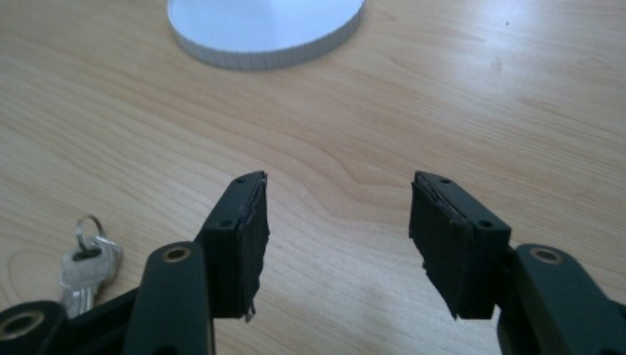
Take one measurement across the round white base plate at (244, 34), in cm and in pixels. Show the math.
Physical span ≈ 13.6 cm
Edges: (176, 34), (350, 34)
Span in pixels = 350 − 176 = 174 px
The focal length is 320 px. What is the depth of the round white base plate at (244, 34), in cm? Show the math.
Distance = focal length × physical span ÷ span in pixels = 320 × 13.6 ÷ 174 = 25.0 cm
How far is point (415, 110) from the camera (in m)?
0.21
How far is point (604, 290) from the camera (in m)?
0.15
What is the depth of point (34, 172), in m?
0.20
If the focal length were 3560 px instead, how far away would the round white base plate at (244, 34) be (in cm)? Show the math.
Distance = focal length × physical span ÷ span in pixels = 3560 × 13.6 ÷ 174 = 278.3 cm
